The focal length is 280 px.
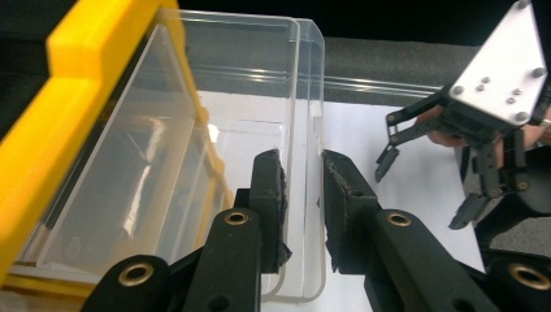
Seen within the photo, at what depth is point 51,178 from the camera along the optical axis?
8.1 cm

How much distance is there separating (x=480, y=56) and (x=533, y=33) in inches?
1.29

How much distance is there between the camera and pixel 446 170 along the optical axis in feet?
1.409

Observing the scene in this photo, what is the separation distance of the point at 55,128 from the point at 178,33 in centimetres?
8.7

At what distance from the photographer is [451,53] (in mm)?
1658

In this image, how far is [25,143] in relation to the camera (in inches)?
3.21

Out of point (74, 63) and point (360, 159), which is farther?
point (360, 159)

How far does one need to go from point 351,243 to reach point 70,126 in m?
0.093

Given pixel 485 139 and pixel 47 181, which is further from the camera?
pixel 485 139

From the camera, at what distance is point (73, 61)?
0.094m

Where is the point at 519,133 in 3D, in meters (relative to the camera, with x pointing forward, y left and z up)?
(0.245, -0.213, 0.020)

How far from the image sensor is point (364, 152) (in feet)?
1.458

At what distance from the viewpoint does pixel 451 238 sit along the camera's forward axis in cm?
37.8

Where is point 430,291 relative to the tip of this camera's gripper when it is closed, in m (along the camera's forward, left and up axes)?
(-0.064, -0.018, -0.016)

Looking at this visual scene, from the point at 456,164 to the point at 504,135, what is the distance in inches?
7.55

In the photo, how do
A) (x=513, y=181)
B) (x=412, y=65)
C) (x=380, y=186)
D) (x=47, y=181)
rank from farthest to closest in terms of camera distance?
(x=412, y=65) > (x=380, y=186) > (x=513, y=181) > (x=47, y=181)

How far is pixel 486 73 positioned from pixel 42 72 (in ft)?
0.891

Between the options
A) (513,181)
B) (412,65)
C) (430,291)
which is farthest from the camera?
(412,65)

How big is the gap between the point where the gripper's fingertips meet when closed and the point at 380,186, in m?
0.335

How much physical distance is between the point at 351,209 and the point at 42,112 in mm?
98

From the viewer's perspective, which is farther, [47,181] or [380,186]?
[380,186]

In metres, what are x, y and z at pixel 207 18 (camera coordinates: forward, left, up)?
(0.140, 0.034, 0.069)

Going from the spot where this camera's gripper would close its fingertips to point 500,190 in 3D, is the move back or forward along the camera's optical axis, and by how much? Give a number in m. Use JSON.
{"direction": "forward", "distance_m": 0.140}

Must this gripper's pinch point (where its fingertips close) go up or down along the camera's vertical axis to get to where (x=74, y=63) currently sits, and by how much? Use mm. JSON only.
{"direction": "up", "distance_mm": 39}

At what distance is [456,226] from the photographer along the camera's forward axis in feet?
0.867

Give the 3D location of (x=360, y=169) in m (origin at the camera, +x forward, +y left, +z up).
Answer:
(0.429, -0.129, -0.020)

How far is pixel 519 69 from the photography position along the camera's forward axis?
20.6 centimetres
